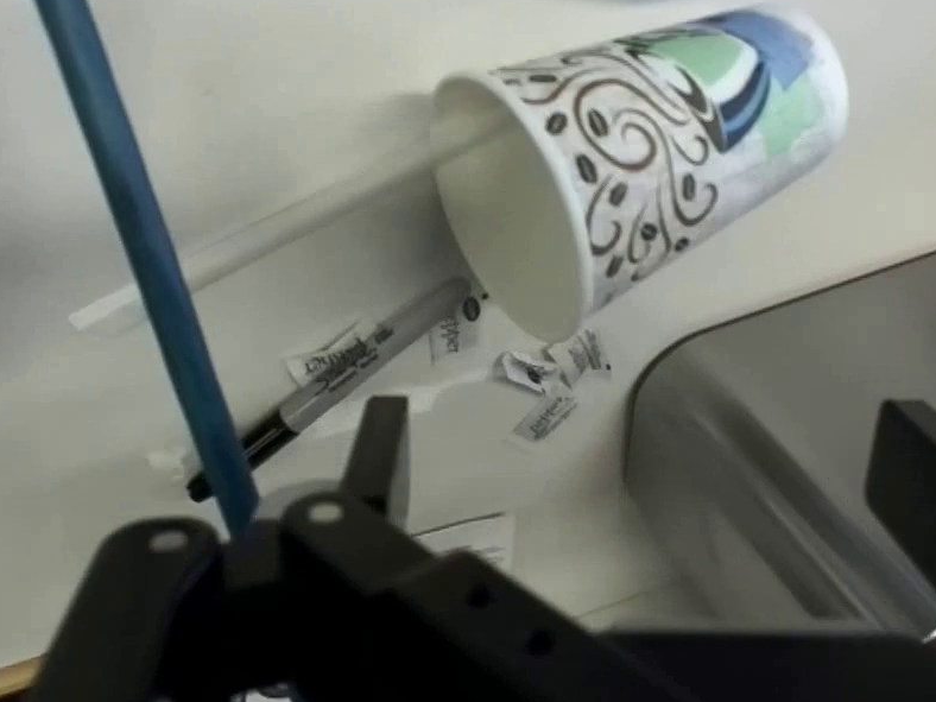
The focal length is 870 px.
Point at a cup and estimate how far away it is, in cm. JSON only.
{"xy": [658, 158], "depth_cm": 23.5}
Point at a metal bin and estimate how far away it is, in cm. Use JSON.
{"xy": [801, 383], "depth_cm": 38.0}
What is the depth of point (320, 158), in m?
0.28
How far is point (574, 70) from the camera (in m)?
0.24
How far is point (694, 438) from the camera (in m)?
0.38
